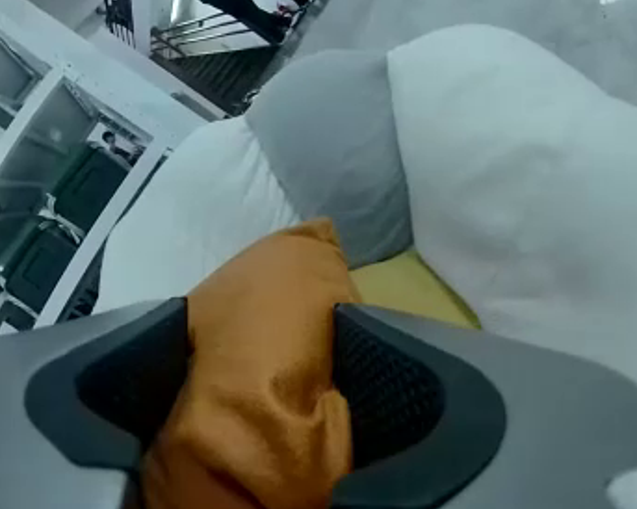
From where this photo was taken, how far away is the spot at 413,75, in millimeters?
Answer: 281
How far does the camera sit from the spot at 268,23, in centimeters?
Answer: 287.2
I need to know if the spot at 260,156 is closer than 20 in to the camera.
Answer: yes
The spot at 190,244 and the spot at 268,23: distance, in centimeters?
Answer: 390.3
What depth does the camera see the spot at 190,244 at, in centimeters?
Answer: 46.0
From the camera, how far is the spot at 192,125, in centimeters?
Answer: 113.3
